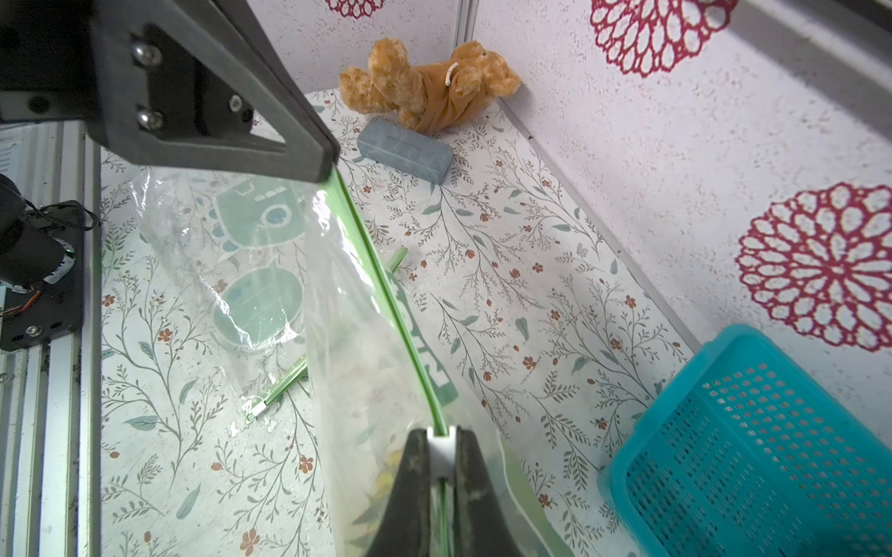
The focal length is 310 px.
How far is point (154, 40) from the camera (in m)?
0.101
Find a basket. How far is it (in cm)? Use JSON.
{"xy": [748, 469], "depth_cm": 38.6}
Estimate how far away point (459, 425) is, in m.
0.094
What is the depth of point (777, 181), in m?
0.354
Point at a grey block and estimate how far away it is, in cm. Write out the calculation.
Location: (388, 144)
Edge pixels: (361, 132), (448, 167)
Apparent span = √((448 - 361)² + (167 - 132)²) = 94 px
Real span ≈ 16.4 cm
Depth = focal length · real span / apparent span = 310 · 16.4 / 94 = 54.1 cm
